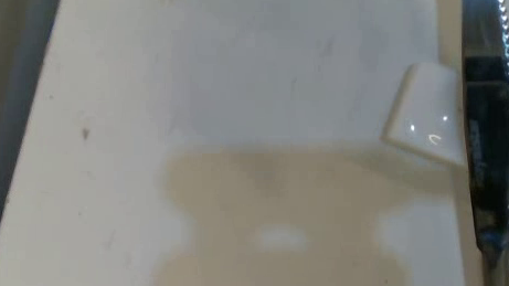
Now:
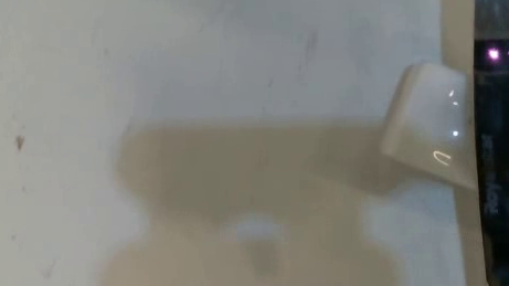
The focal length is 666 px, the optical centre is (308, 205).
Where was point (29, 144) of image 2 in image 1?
[93, 135]
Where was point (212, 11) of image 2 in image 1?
[245, 22]
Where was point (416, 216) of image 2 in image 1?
[418, 193]
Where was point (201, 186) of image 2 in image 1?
[235, 168]
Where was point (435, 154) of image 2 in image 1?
[430, 137]
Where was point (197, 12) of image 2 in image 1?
[232, 23]
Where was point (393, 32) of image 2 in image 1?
[397, 36]
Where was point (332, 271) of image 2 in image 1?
[346, 240]
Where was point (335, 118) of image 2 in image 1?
[348, 110]
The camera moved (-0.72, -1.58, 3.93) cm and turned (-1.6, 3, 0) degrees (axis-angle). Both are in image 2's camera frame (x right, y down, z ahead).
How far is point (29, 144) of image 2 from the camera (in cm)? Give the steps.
In image 1: (93, 135)
Lens distortion: small
Without the rotation = (93, 135) rotated by (1.6, -3, 0) degrees = (53, 115)
Parallax in y = 115 - 144 = -29 px
Pixels from centre = 115 - 205 = -90 px
Depth = (focal length * move down - pixels from centre * move ahead) / parallax = (666 * (-1.58) - (-90) * 3.93) / (-29) = (-1052.28 - (-353.7)) / (-29) = -698.58 / (-29) = 24.1 cm
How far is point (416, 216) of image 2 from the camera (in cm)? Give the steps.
In image 1: (418, 193)
Lens distortion: small
Without the rotation = (418, 193) rotated by (1.6, -3, 0) degrees = (383, 175)
Parallax in y = 175 - 216 = -41 px
Pixels from centre = 175 - 205 = -30 px
Depth = (focal length * move down - pixels from centre * move ahead) / parallax = (666 * (-1.58) - (-30) * 3.93) / (-41) = (-1052.28 - (-117.9)) / (-41) = -934.38 / (-41) = 22.8 cm
